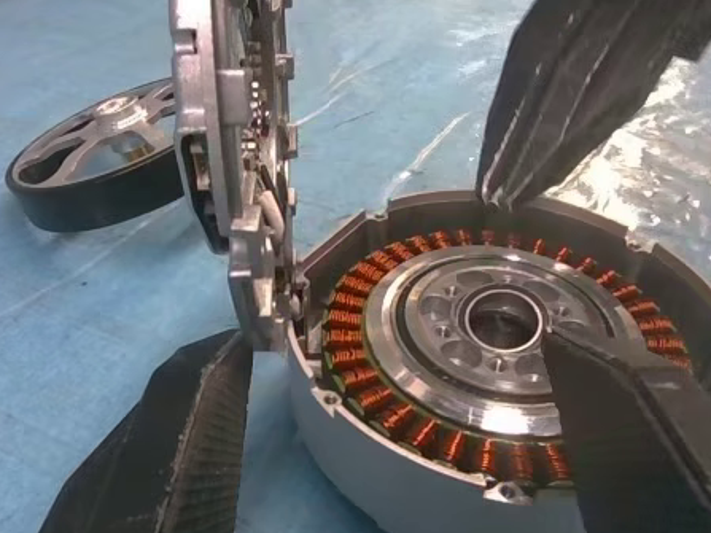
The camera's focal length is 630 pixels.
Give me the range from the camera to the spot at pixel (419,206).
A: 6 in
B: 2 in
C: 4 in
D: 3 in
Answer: A: 6 in
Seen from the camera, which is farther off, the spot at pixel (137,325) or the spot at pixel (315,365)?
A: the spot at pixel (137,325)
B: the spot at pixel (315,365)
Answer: A: the spot at pixel (137,325)
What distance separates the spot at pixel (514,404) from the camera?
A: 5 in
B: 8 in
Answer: A: 5 in
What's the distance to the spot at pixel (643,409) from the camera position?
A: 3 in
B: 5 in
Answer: A: 3 in
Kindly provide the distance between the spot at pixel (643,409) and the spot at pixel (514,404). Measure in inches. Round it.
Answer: 2 in
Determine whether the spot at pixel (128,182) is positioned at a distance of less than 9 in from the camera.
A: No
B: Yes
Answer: B: Yes
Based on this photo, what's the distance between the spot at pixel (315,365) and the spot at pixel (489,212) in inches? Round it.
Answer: 3 in
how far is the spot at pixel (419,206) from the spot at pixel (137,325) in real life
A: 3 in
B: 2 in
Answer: A: 3 in
